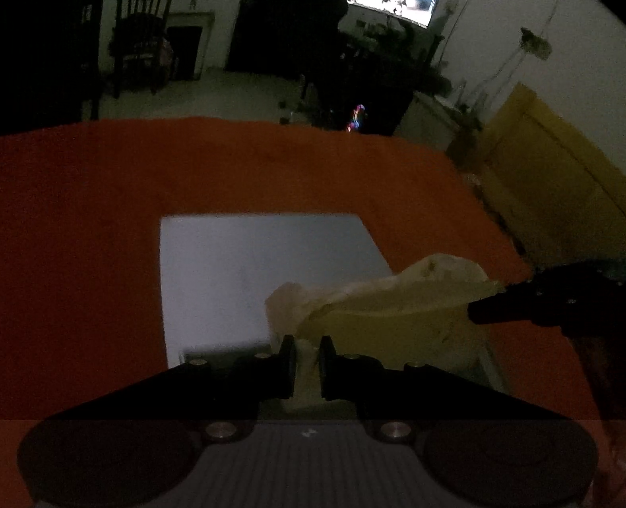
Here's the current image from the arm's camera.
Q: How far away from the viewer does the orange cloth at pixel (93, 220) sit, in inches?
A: about 14.5 inches
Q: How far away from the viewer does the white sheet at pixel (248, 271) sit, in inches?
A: about 14.6 inches
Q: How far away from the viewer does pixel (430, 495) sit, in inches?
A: about 1.4 inches
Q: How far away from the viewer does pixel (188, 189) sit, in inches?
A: about 18.9 inches
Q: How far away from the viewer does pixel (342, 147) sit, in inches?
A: about 29.8 inches
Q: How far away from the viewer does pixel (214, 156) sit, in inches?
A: about 22.2 inches
